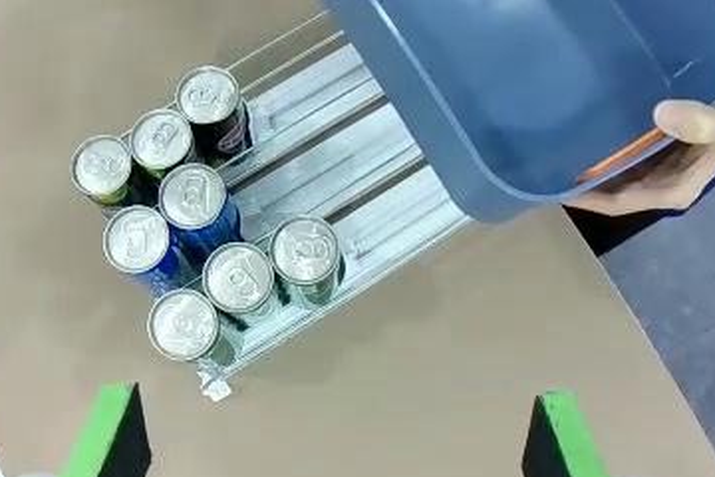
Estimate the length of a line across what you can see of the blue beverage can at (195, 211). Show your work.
True size: about 4.9 cm
Edges: (172, 226), (228, 192)
Size in the image = sqrt((228 - 172)^2 + (226 - 192)^2) = 66 px
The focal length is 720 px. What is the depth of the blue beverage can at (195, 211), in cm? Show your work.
Distance from the camera = focal length * true size / size in the image = 720 * 4.9 / 66 = 53.5 cm
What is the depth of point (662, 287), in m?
1.54
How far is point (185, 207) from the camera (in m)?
0.53
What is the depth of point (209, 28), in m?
0.73
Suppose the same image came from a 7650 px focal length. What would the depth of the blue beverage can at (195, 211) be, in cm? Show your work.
Distance from the camera = focal length * true size / size in the image = 7650 * 4.9 / 66 = 568.0 cm
